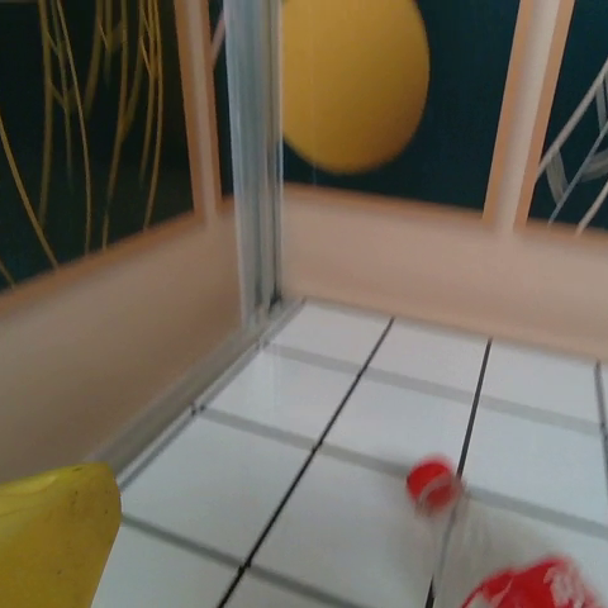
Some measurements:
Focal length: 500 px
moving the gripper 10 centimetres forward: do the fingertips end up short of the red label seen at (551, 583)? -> no
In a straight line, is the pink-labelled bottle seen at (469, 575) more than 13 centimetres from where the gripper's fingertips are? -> yes
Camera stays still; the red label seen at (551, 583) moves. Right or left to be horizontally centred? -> left
